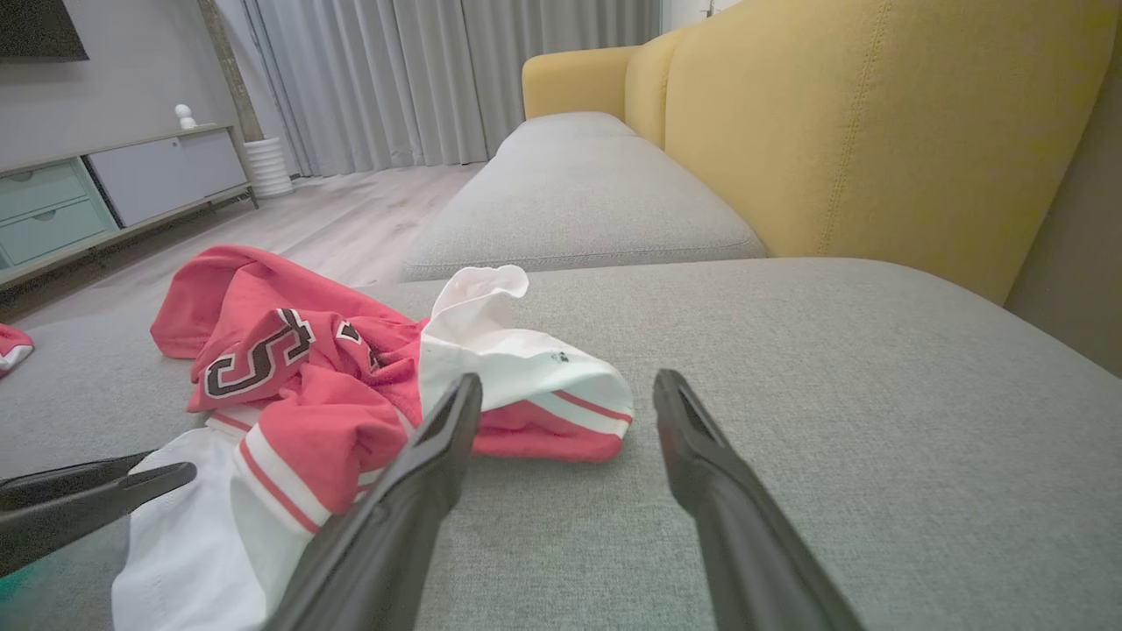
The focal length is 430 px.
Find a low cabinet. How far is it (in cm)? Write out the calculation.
Location: (106, 185)
Edges: (95, 149), (126, 237)
Apparent span = sqrt((126 - 95)**2 + (237 - 149)**2) = 93 px
Physical span ~ 37.8 cm
Depth = focal length * physical span / apparent span = 430 * 37.8 / 93 = 174.8 cm
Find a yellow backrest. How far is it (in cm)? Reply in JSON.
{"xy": [877, 131], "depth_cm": 47.9}
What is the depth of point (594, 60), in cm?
249.6
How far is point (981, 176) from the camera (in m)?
0.483
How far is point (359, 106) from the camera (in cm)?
343.7
